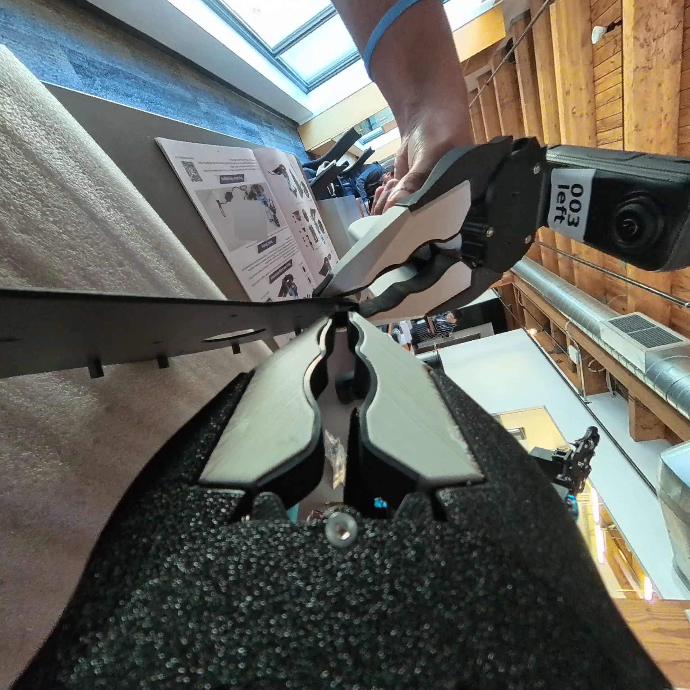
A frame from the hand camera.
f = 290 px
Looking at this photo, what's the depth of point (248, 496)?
Approximately 61 millimeters.

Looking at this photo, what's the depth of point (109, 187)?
Approximately 214 millimeters.

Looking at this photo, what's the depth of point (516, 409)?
Approximately 4940 millimeters.

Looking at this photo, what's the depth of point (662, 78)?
Approximately 2295 millimeters.

